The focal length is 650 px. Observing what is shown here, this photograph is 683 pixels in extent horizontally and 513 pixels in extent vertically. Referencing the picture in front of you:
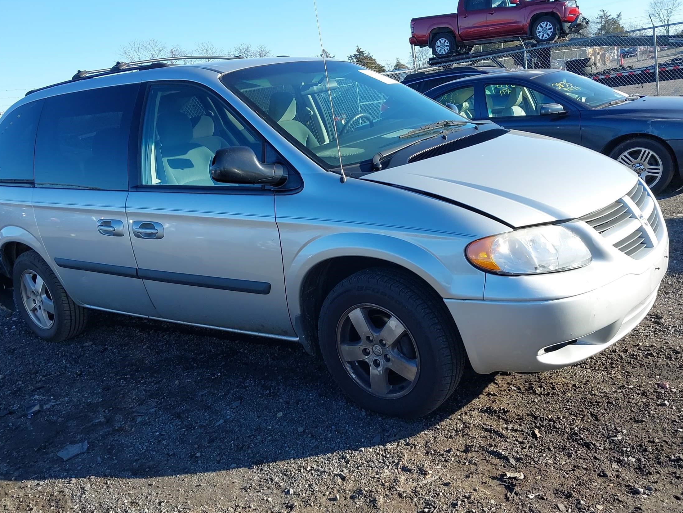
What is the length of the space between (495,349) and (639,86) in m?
15.6

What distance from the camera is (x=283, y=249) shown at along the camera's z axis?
3.49 m

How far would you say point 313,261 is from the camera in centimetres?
338

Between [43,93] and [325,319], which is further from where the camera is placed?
[43,93]

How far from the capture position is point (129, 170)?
164 inches

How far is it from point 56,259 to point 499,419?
333 centimetres

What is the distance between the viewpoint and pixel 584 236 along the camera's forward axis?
2.98 metres

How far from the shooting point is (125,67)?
15.4 feet

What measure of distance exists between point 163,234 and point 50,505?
158cm

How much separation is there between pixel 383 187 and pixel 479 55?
1432 centimetres

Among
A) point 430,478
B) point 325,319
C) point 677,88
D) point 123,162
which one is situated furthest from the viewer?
point 677,88

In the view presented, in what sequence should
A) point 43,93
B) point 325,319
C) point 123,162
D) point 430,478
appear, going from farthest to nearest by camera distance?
point 43,93
point 123,162
point 325,319
point 430,478

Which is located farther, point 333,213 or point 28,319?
point 28,319

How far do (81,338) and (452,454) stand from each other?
3.52 metres

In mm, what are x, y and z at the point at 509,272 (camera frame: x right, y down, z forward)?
(736, 68, 2860)

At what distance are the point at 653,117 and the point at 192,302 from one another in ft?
19.7

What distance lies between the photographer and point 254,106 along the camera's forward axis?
3753 mm

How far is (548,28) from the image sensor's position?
18389 mm

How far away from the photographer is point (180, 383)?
4253 mm

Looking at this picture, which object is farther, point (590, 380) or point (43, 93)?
point (43, 93)

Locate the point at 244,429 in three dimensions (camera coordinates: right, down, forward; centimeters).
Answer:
(-53, 94, 358)

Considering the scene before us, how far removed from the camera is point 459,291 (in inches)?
116

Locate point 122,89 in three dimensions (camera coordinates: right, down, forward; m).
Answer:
(-1.46, -1.11, 4.33)
